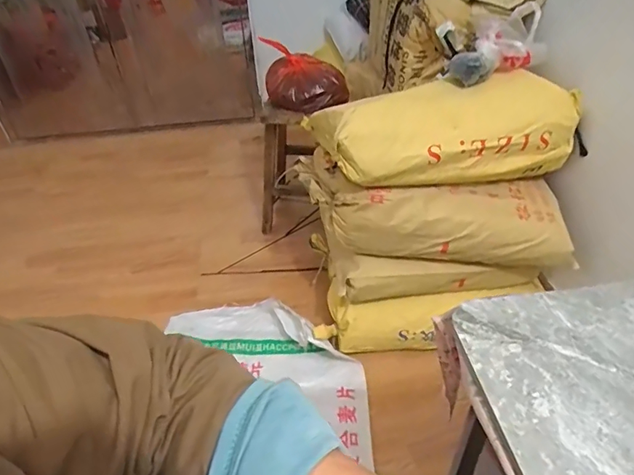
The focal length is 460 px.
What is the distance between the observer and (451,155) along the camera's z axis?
109.0 cm

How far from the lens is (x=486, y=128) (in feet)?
3.632

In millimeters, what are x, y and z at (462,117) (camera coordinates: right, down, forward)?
(358, -297, 1136)

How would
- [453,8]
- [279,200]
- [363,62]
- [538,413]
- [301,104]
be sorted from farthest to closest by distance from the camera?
[363,62]
[279,200]
[301,104]
[453,8]
[538,413]

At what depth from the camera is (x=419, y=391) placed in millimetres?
1256

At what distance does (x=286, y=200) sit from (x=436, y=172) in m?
0.927

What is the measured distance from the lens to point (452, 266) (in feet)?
3.989

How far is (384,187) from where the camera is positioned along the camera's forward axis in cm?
110.1

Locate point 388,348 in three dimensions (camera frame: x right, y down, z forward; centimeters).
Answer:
(20.6, 31.9, 132.5)

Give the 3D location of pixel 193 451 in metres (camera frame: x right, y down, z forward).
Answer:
(-0.071, 0.123, 0.264)

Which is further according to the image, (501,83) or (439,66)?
(439,66)

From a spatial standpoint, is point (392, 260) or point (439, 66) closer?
point (392, 260)

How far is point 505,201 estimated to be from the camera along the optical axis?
120.2 cm

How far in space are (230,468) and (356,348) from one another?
3.629 ft

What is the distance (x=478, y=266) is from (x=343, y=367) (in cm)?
47.7

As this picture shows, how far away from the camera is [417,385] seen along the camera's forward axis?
4.155ft

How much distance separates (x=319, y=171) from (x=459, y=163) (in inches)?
14.69

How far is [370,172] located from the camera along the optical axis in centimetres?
103.6

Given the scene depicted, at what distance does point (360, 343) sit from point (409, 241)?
0.345 metres

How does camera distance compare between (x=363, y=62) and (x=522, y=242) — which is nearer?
(x=522, y=242)

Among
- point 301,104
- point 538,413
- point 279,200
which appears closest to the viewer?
point 538,413

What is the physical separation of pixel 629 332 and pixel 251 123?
2.625 metres

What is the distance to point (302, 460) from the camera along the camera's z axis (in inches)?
9.62
